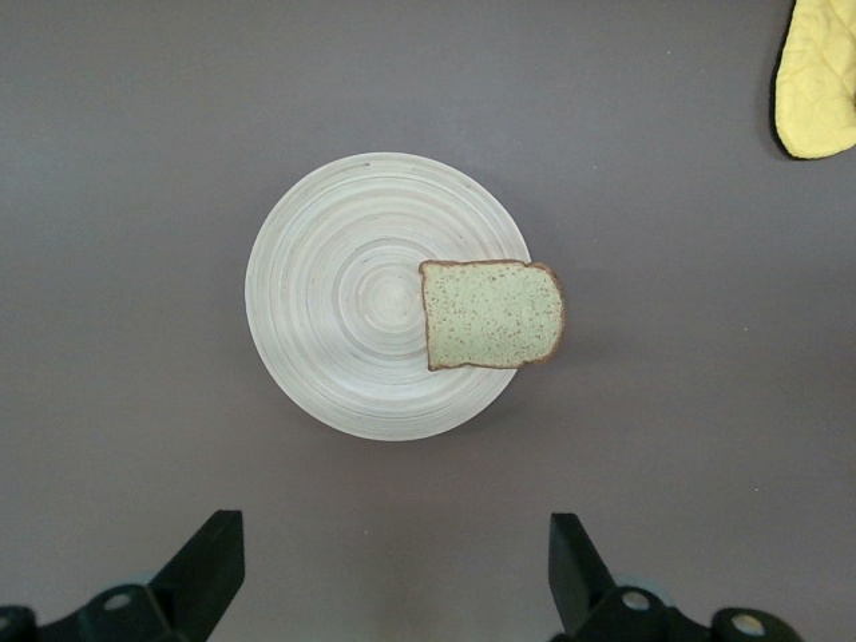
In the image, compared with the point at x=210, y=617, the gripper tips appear higher.
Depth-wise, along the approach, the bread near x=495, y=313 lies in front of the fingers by 36.0cm.
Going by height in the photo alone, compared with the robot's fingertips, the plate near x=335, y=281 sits higher.
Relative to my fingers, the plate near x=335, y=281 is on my left.
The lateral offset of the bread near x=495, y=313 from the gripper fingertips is 7.3cm right.
